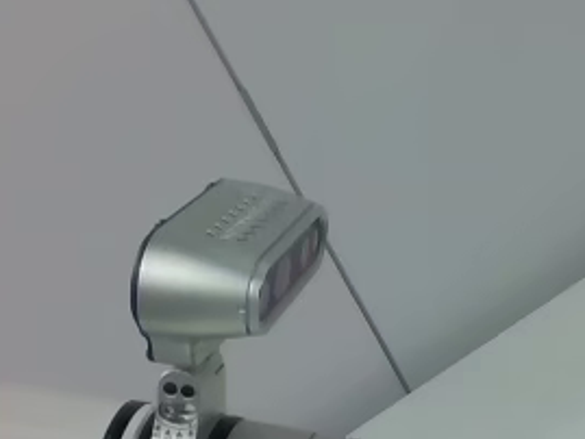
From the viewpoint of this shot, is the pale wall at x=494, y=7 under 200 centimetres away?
Yes
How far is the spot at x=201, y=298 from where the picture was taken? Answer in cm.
43 centimetres
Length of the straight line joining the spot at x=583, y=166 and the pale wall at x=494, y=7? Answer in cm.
13 centimetres
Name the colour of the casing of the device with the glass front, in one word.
Silver
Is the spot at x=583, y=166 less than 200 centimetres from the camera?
Yes
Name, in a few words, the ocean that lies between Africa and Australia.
The Indian Ocean
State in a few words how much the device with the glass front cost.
Can't tell from the photo
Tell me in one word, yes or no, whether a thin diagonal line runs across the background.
Yes
